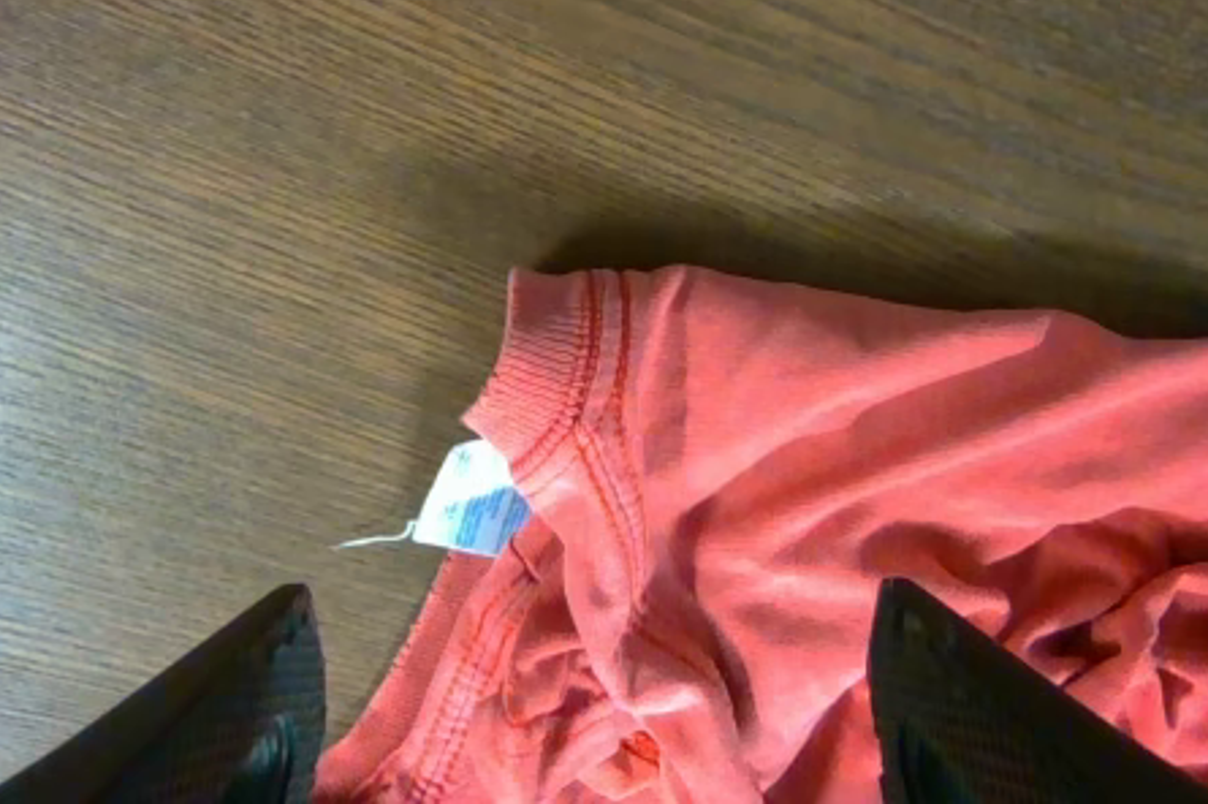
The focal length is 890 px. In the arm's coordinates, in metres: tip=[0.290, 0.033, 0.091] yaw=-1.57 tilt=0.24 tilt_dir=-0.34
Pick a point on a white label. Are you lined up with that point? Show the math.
White label: pixel (470, 520)
Going straight down, the gripper lands at: (566, 402)
Offset right in the picture ≈ -0.020 m
Offset up in the picture ≈ -0.037 m
Picture right, in the arm's axes = (cos(yaw), sin(yaw)) = (cos(-1.57), sin(-1.57)) = (0.001, -1.000)
Picture up, in the arm's axes = (-sin(yaw), cos(yaw)) = (1.000, 0.001)
Move = offset right * picture right + offset up * picture up = -0.020 * (0.001, -1.000) + (-0.037) * (1.000, 0.001) = (-0.037, 0.020) m
Goal = tip + move = (0.290, 0.033) + (-0.037, 0.020) = (0.253, 0.053) m
Distance to move = sqrt((-0.037)^2 + 0.020^2) = 0.042 m
Lined up (within 0.02 m)? 0.042 >= 0.02, so no
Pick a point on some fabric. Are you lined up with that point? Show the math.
Fabric: pixel (1176, 506)
Going straight down, the gripper lands at: (566, 402)
Offset right in the picture ≈ 0.138 m
Offset up in the picture ≈ -0.032 m
Picture right, in the arm's axes = (cos(yaw), sin(yaw)) = (cos(-1.57), sin(-1.57)) = (0.001, -1.000)
Picture up, in the arm's axes = (-sin(yaw), cos(yaw)) = (1.000, 0.001)
Move = offset right * picture right + offset up * picture up = 0.138 * (0.001, -1.000) + (-0.032) * (1.000, 0.001) = (-0.032, -0.138) m
Goal = tip + move = (0.290, 0.033) + (-0.032, -0.138) = (0.258, -0.105) m
Distance to move = sqrt((-0.032)^2 + (-0.138)^2) = 0.142 m
Lined up (within 0.02 m)? 0.142 >= 0.02, so no
